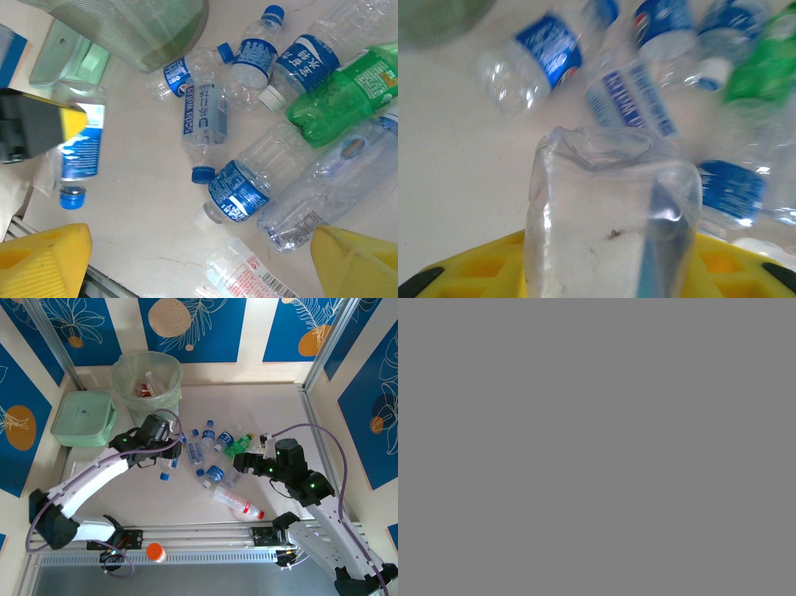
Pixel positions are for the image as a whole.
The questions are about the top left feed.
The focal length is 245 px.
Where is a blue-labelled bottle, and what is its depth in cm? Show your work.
Position in the image: (239, 193)
Endpoints: (198, 226), (302, 138)
Size in the image = √((302 − 198)² + (226 − 138)²) = 136 px
Real size ≈ 15.9 cm
Depth = focal length × real size / size in the image = 245 × 15.9 / 136 = 28.6 cm
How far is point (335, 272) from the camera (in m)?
0.079
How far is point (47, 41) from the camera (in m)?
0.708
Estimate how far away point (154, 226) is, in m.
0.396
